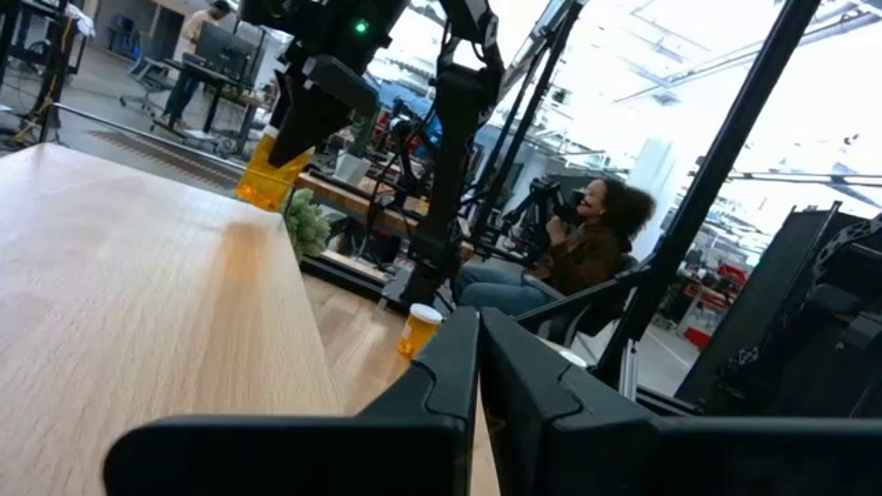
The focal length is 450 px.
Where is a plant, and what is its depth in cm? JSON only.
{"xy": [308, 225], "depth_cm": 62.6}
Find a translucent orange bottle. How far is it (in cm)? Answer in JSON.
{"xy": [268, 181], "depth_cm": 39.7}
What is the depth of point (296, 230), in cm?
61.5
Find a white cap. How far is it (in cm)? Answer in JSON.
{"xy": [423, 312], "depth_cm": 61.9}
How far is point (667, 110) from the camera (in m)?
4.791
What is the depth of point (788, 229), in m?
2.928
